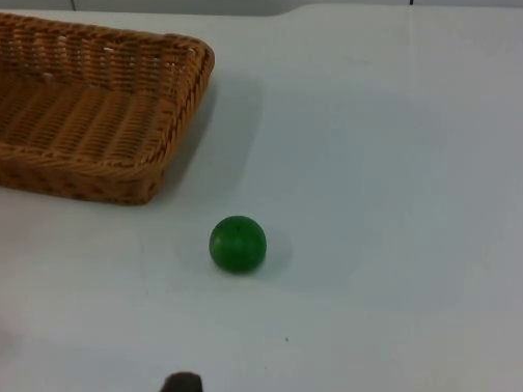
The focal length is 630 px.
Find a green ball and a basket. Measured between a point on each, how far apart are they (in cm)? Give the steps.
Green ball: pixel (237, 244), depth ≈ 45.5 cm
Basket: pixel (66, 109), depth ≈ 60.5 cm
Offset in the image plane ≈ 20.6 cm
Depth offset = 60.5 - 45.5 = 15.0 cm
Straight-line distance = sqrt(offset in the image plane^2 + depth offset^2) = sqrt(20.6^2 + 15.0^2) = 25.5 cm
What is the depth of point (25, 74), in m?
0.64
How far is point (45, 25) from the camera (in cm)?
61.1
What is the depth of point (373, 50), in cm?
66.0
